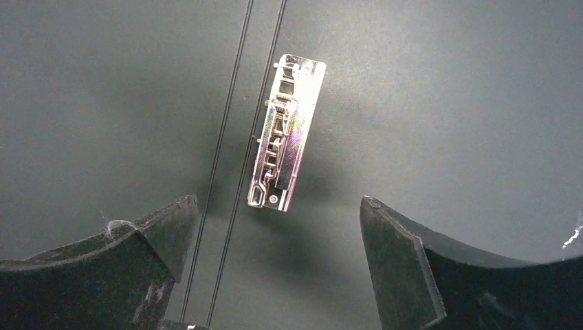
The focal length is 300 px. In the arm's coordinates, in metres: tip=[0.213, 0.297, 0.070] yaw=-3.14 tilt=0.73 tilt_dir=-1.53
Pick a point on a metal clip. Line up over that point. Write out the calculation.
Metal clip: at (290, 104)
Going straight down, the gripper lands at: (282, 182)
Offset right in the picture ≈ 0.005 m
Offset up in the picture ≈ 0.052 m
Picture right, in the arm's axes = (cos(yaw), sin(yaw)) = (cos(-3.14), sin(-3.14)) = (-1.000, -0.002)
Picture up, in the arm's axes = (-sin(yaw), cos(yaw)) = (0.002, -1.000)
Move = offset right · picture right + offset up · picture up = 0.005 · (-1.000, -0.002) + 0.052 · (0.002, -1.000) = (-0.005, -0.052) m
New position = tip + move = (0.213, 0.297) + (-0.005, -0.052) = (0.208, 0.245) m
Length of the move = √((-0.005)² + (-0.052)²) = 0.052 m
Lined up already (within 0.02 m)? 0.052 ≥ 0.02, so no
